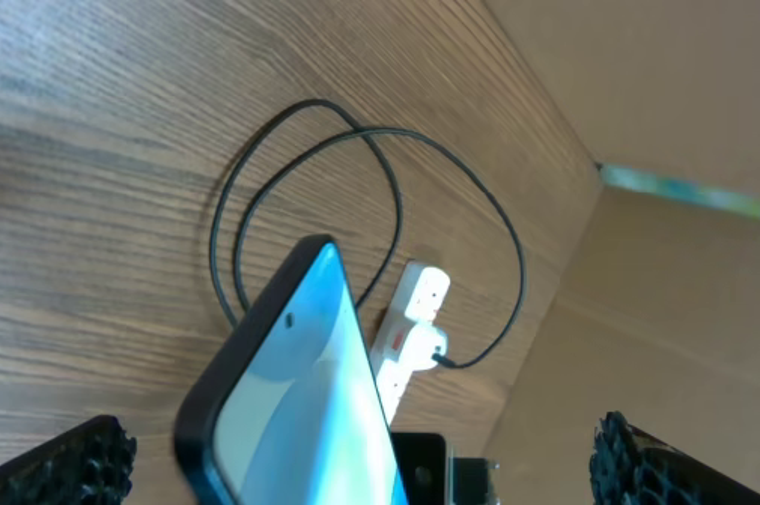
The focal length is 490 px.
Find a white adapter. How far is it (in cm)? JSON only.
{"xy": [408, 340], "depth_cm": 48.2}
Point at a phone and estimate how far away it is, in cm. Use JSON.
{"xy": [282, 435], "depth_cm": 10.0}
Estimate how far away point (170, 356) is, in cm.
36.5
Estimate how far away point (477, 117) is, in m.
0.521
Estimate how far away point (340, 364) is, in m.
0.132
